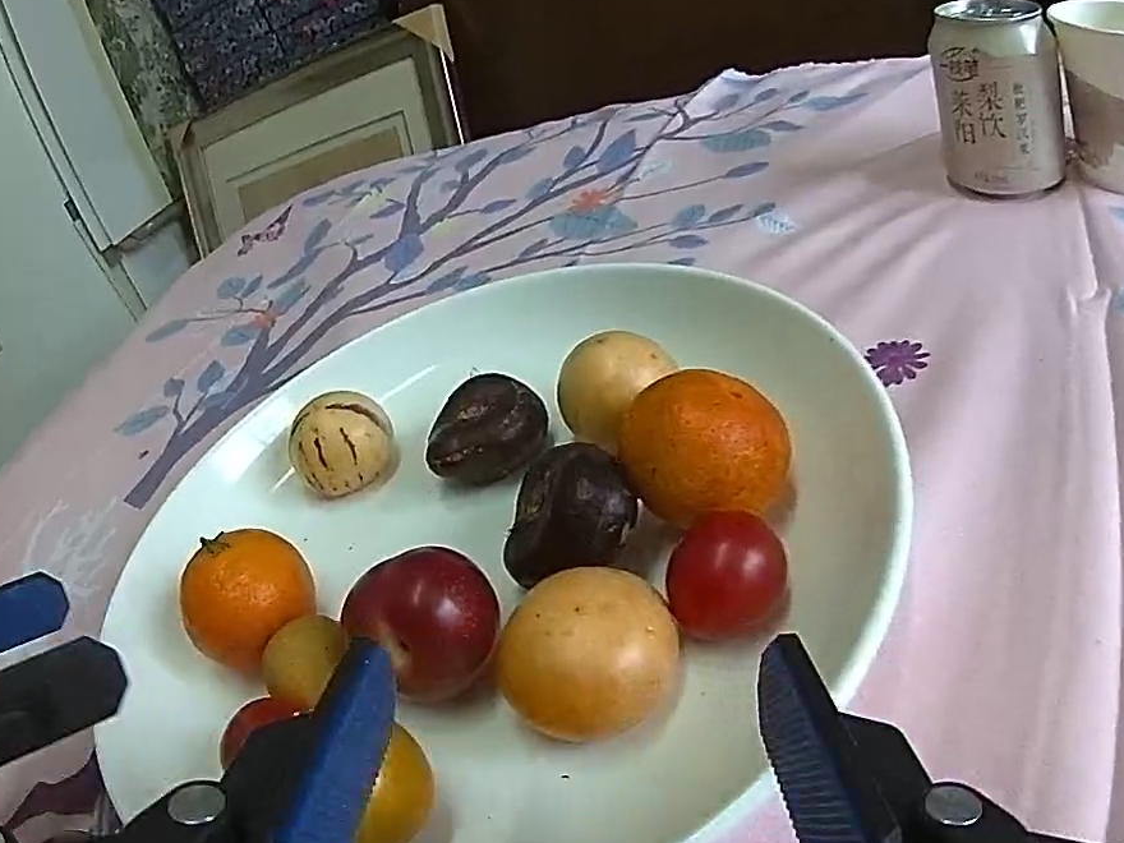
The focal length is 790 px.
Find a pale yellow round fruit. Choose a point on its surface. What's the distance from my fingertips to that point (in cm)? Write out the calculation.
Where the fingertips would meet: at (587, 670), depth ≈ 12.9 cm
Pale yellow round fruit: at (585, 663), depth ≈ 17.1 cm
Forward = object depth - fingertip depth = 17.1 - 12.9 = 4.2 cm
Right of the fingertips ≈ 0.0 cm
Down from the fingertips ≈ 1.0 cm
Straight-line distance = √(forward² + right² + down²) = √(4.2² + 0.0² + 1.0²) = 4.3 cm
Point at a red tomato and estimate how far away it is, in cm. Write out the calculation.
Location: (727, 571)
Edges: (726, 511), (726, 636)
Span in the image = 636 - 511 = 125 px
Physical span ≈ 3.0 cm
Depth = focal length · physical span / span in the image = 790 · 3.0 / 125 = 19.0 cm
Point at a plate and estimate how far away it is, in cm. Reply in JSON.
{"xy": [543, 830], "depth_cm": 16.5}
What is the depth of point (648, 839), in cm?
13.9
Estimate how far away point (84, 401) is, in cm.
49.9
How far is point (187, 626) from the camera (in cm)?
22.2
